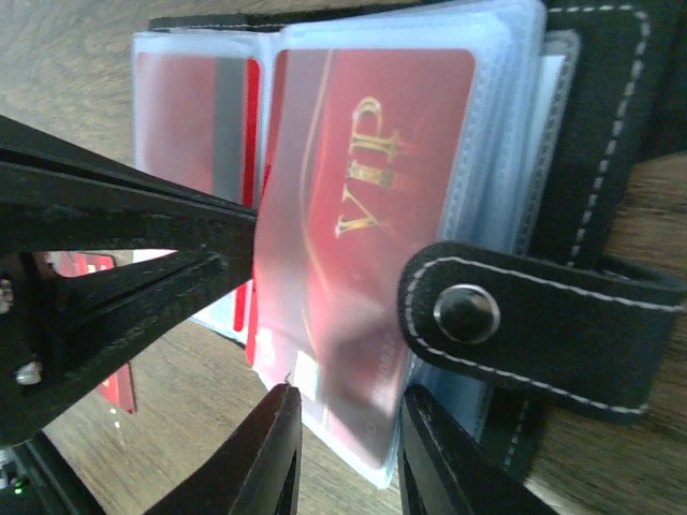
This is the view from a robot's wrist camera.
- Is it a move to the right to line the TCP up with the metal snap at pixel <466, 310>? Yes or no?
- yes
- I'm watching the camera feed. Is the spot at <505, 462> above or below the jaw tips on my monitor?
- below
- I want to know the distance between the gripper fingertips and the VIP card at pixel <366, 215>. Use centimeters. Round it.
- about 4 centimetres
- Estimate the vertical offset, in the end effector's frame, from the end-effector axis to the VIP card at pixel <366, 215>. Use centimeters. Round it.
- 4 centimetres up
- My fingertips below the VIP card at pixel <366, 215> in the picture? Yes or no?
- yes
